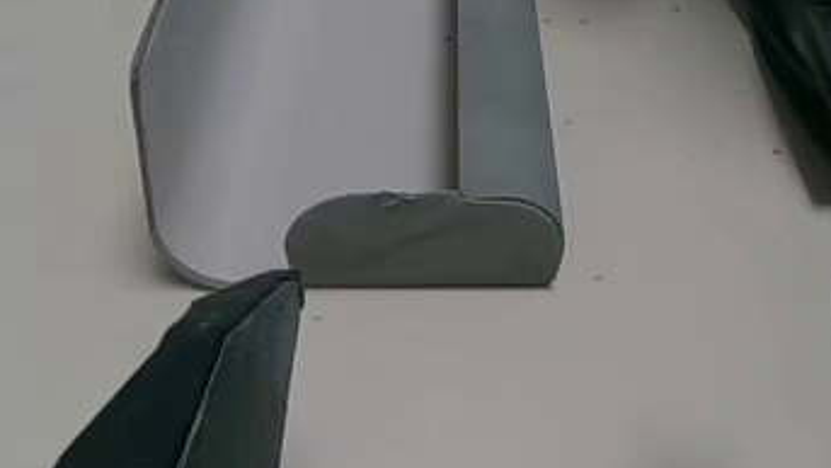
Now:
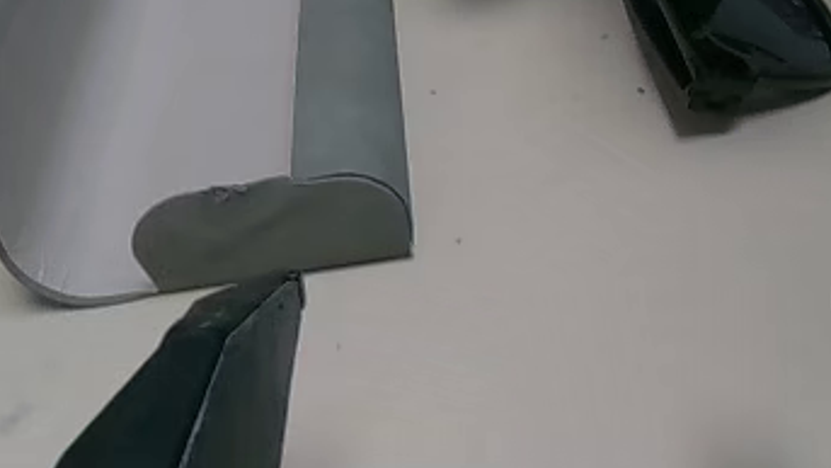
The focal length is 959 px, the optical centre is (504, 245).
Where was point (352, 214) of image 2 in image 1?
[508, 238]
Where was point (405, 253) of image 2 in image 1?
[547, 283]
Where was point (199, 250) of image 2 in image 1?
[349, 252]
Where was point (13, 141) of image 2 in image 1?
[175, 115]
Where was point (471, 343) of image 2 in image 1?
[615, 383]
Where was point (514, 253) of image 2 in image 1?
[657, 298]
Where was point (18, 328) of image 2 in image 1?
[152, 302]
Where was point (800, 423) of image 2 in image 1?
out of view
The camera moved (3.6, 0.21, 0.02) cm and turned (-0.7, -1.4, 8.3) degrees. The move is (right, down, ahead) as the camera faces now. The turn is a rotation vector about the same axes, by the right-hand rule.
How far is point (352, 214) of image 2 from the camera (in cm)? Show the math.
Same point in image 1: (508, 238)
Lens distortion: small
Corrected for the turn = (508, 238) rotated by (0.7, 1.4, -8.3) degrees = (529, 224)
Parallax in x = 529 − 352 = 177 px
Pixels from centre = 529 − 504 = 25 px
Depth = (focal length × move right − pixels from centre × move ahead) / parallax = (959 × 3.6 − 25 × 0.02) / 177 = (3452.4 − 0.5) / 177 = 3451.9 / 177 = 19.5 cm
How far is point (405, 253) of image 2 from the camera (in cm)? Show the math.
Same point in image 1: (547, 283)
Lens distortion: small
Corrected for the turn = (547, 283) rotated by (0.7, 1.4, -8.3) degrees = (575, 263)
Parallax in x = 575 − 405 = 170 px
Pixels from centre = 575 − 504 = 71 px
Depth = (focal length × move right − pixels from centre × move ahead) / parallax = (959 × 3.6 − 71 × 0.02) / 170 = (3452.4 − 1.42) / 170 = 3450.98 / 170 = 20.3 cm
